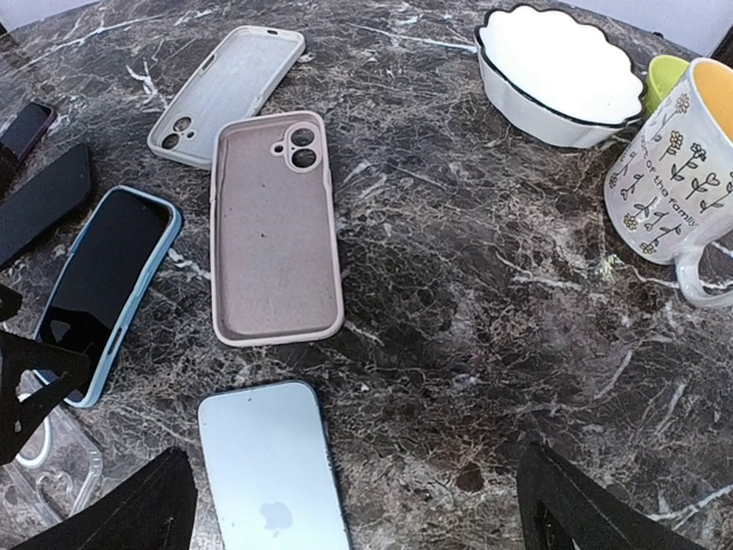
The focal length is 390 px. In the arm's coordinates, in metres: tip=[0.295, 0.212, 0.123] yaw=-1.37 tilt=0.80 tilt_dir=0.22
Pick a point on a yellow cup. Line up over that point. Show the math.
Yellow cup: at (668, 69)
Spot straight below the gripper: (363, 444)
Offset right in the image ≈ 0.260 m
Offset up in the image ≈ 0.253 m
Image right, in the arm's axes = (cos(yaw), sin(yaw)) = (cos(-1.37), sin(-1.37)) = (0.199, -0.980)
Image up, in the arm's axes = (-sin(yaw), cos(yaw)) = (0.980, 0.199)
Move = offset right · image right + offset up · image up = 0.260 · (0.199, -0.980) + 0.253 · (0.980, 0.199) = (0.300, -0.204) m
New position = tip + move = (0.295, 0.212) + (0.300, -0.204) = (0.595, 0.008) m
Distance to move = √(0.300² + (-0.204)²) = 0.363 m
Lined up before the move (within 0.02 m)? 0.363 ≥ 0.02, so no
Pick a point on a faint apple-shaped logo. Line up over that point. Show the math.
Faint apple-shaped logo: at (278, 518)
Spot straight below the gripper: (363, 444)
Offset right in the image ≈ -0.046 m
Offset up in the image ≈ -0.043 m
Image right, in the arm's axes = (cos(yaw), sin(yaw)) = (cos(-1.37), sin(-1.37)) = (0.199, -0.980)
Image up, in the arm's axes = (-sin(yaw), cos(yaw)) = (0.980, 0.199)
Move = offset right · image right + offset up · image up = -0.046 · (0.199, -0.980) + (-0.043) · (0.980, 0.199) = (-0.051, 0.037) m
New position = tip + move = (0.295, 0.212) + (-0.051, 0.037) = (0.244, 0.249) m
Distance to move = √((-0.051)² + 0.037²) = 0.063 m
Lined up before the move (within 0.02 m)? 0.063 ≥ 0.02, so no
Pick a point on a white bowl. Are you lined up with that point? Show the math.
White bowl: at (570, 92)
Spot straight below the gripper: (363, 444)
Offset right in the image ≈ 0.173 m
Offset up in the image ≈ 0.247 m
Image right, in the arm's axes = (cos(yaw), sin(yaw)) = (cos(-1.37), sin(-1.37)) = (0.199, -0.980)
Image up, in the arm's axes = (-sin(yaw), cos(yaw)) = (0.980, 0.199)
Move = offset right · image right + offset up · image up = 0.173 · (0.199, -0.980) + 0.247 · (0.980, 0.199) = (0.276, -0.120) m
New position = tip + move = (0.295, 0.212) + (0.276, -0.120) = (0.571, 0.092) m
Distance to move = √(0.276² + (-0.120)²) = 0.301 m
Lined up (within 0.02 m)? 0.301 ≥ 0.02, so no
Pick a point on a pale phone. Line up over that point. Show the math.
Pale phone: at (263, 435)
Spot straight below the gripper: (363, 444)
Offset right in the image ≈ -0.054 m
Offset up in the image ≈ 0.004 m
Image right, in the arm's axes = (cos(yaw), sin(yaw)) = (cos(-1.37), sin(-1.37)) = (0.199, -0.980)
Image up, in the arm's axes = (-sin(yaw), cos(yaw)) = (0.980, 0.199)
Move = offset right · image right + offset up · image up = -0.054 · (0.199, -0.980) + 0.004 · (0.980, 0.199) = (-0.007, 0.054) m
New position = tip + move = (0.295, 0.212) + (-0.007, 0.054) = (0.288, 0.266) m
Distance to move = √((-0.007)² + 0.054²) = 0.054 m
Lined up before the move (within 0.02 m)? 0.054 ≥ 0.02, so no
